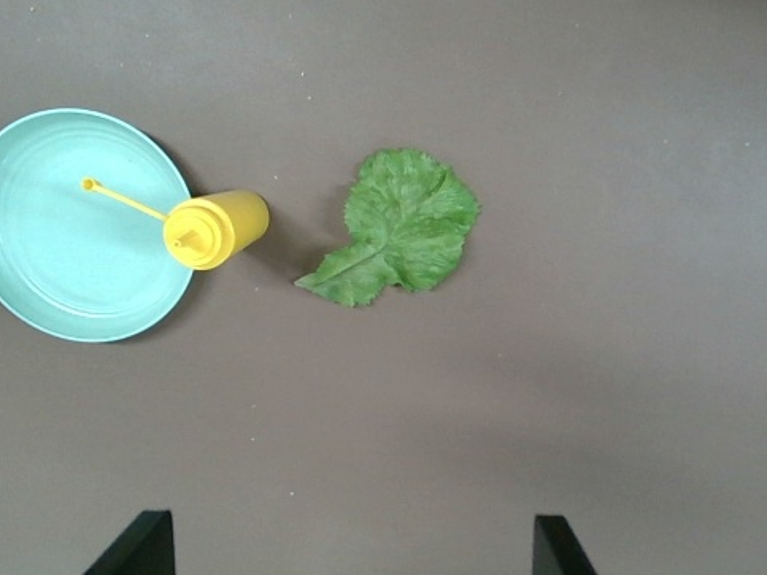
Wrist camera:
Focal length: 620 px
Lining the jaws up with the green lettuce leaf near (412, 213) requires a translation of three centimetres right and nine centimetres up.
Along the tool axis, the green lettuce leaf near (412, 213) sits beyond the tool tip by thirty-nine centimetres.
